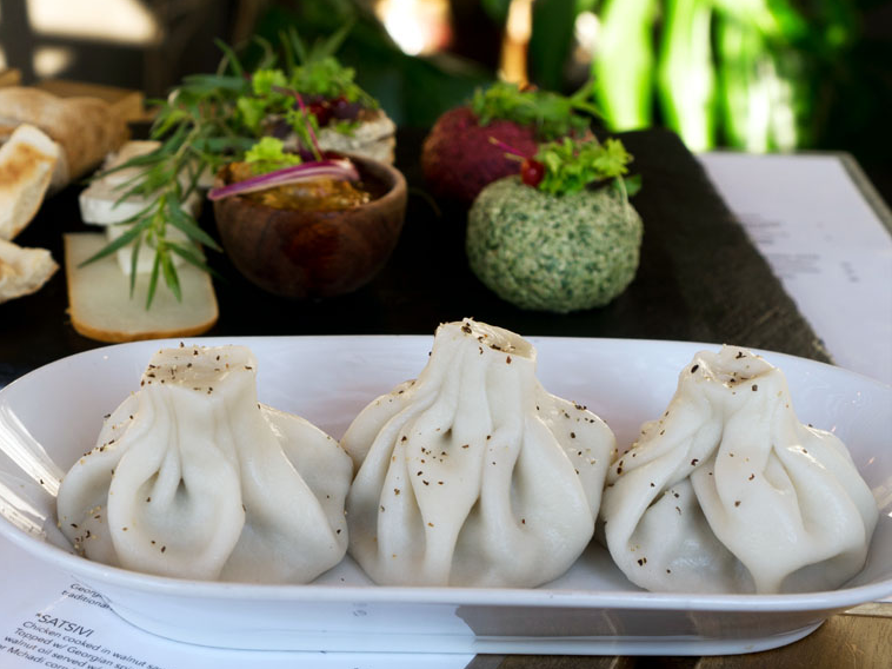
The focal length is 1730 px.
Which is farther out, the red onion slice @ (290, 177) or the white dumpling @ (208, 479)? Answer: the red onion slice
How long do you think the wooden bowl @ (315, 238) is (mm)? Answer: 68 millimetres
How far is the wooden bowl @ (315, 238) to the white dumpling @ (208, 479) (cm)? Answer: 17.5 centimetres
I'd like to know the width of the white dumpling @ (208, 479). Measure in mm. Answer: 79 millimetres
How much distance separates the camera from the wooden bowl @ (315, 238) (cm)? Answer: 65.3 centimetres
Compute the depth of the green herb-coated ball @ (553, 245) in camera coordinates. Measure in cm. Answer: 66.5 centimetres
